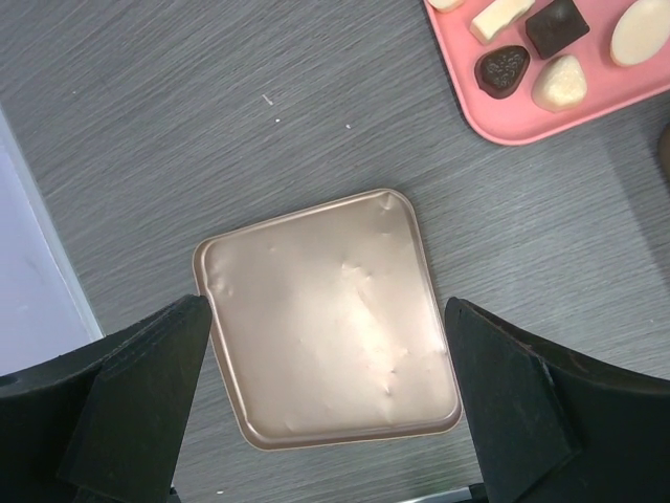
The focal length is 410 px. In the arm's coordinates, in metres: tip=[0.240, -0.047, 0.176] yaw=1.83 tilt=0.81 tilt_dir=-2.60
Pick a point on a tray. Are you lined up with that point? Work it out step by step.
Tray: pixel (329, 340)
Spot straight below the gripper: (389, 257)
Error right in the image ≈ -0.047 m
Error up in the image ≈ -0.068 m
Image right, in the arm's axes = (cos(yaw), sin(yaw)) = (cos(1.83), sin(1.83)) = (-0.256, 0.967)
Image up, in the arm's axes = (-sin(yaw), cos(yaw)) = (-0.967, -0.256)
Move = error right × image right + error up × image up = -0.047 × (-0.256, 0.967) + (-0.068) × (-0.967, -0.256) = (0.078, -0.028) m
Goal = tip + move = (0.240, -0.047) + (0.078, -0.028) = (0.318, -0.075) m
Distance to move = √(0.078² + (-0.028)²) = 0.083 m
Lined up (within 0.02 m)? 0.083 ≥ 0.02, so no
